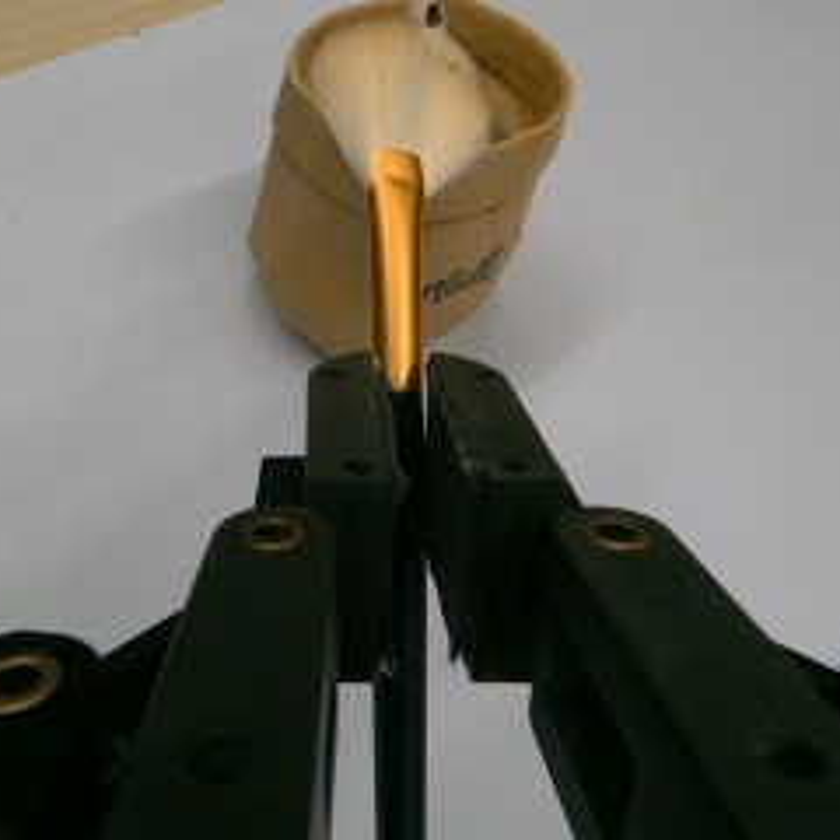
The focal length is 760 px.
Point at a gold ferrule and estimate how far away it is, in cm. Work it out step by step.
Location: (393, 166)
Opposite edges: (395, 148), (395, 390)
Apparent size = 390 − 148 = 242 px
True size ≈ 3.3 cm
Distance = focal length × true size / apparent size = 760 × 3.3 / 242 = 10.4 cm
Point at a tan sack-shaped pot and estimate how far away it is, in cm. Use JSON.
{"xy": [309, 229], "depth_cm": 20.2}
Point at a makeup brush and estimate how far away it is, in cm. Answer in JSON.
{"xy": [404, 110], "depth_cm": 10.5}
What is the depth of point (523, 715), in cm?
18.8
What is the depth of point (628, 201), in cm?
29.4
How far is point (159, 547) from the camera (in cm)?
20.0
